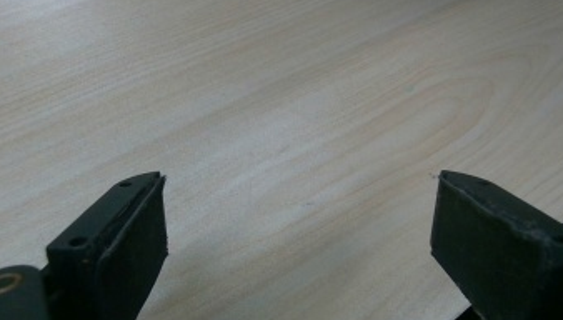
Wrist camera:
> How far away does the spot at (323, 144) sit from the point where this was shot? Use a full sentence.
From the viewpoint of this photo, the spot at (323, 144) is 0.147 m away.
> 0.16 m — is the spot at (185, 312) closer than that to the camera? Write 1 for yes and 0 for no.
1
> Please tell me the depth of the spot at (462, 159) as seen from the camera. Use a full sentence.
The distance between the lens and the spot at (462, 159) is 0.153 m.
